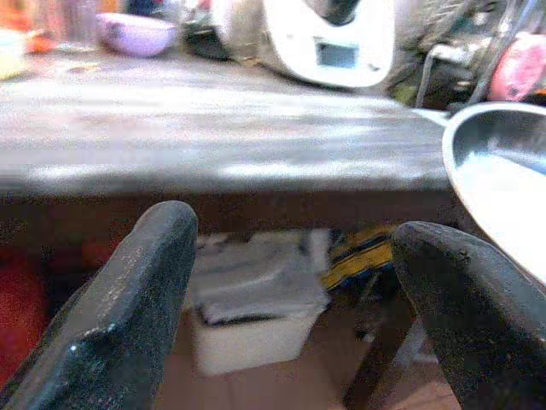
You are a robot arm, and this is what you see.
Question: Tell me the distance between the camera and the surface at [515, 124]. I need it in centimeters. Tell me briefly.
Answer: Close to 23.0 centimeters.

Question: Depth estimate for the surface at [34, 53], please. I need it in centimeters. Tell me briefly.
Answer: 49.8 centimeters or so.

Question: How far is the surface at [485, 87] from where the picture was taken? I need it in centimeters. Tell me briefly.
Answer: 79.0 centimeters, roughly.

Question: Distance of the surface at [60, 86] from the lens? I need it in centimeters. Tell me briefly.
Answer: Roughly 39.9 centimeters.

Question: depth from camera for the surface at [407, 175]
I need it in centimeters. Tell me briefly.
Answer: Its depth is about 34.8 centimeters.

